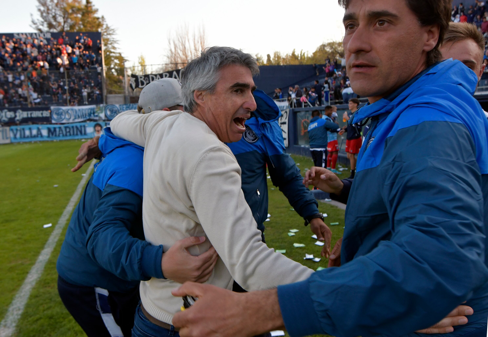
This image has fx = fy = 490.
Is the gray baseball cap or the jacket collar at x=417, y=82 the nearer one? Pretty sure it's the jacket collar.
What depth does the camera see the cream sweater at? It's 1.29 meters away.
What is the direct line distance between the gray baseball cap at x=160, y=95 and the jacket zipper at x=367, y=140? Looks like 0.99 meters.
How far off is the surface at x=378, y=265 from whoever took this picture? Approximately 0.98 meters.
At what distance from the camera does the jacket zipper at x=367, y=140 appear? The depth is 1.29 meters.
Depth estimate for the surface at x=389, y=77, please. Maybe 1.28 meters.
